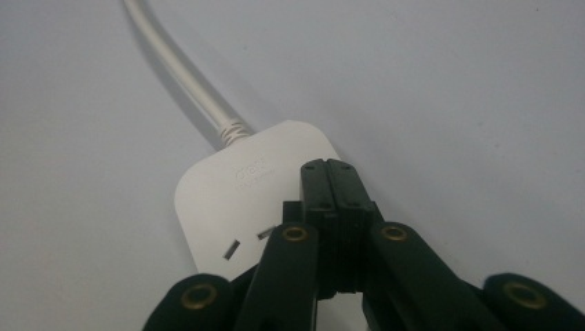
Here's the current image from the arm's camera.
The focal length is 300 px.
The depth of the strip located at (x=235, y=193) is 11.7 centimeters.
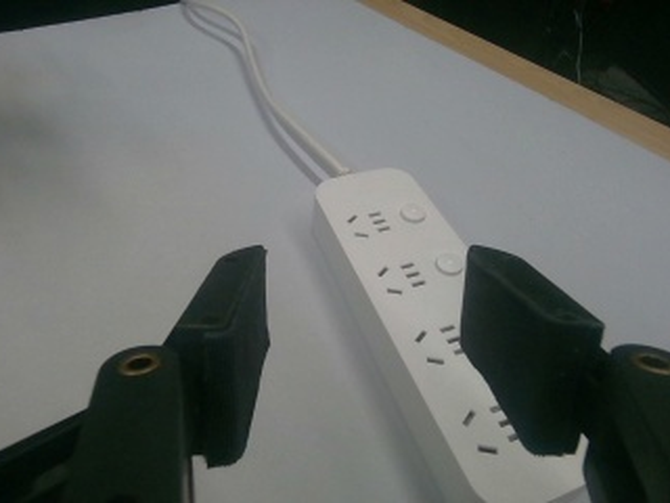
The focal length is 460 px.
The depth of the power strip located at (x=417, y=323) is 22.1 centimeters.
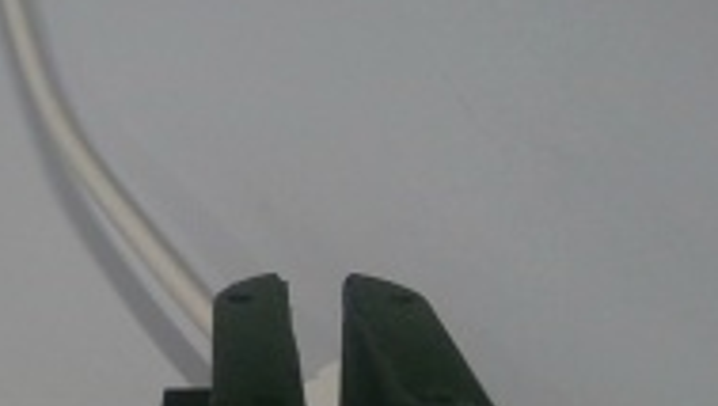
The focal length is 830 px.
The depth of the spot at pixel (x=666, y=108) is 29.5 centimeters.
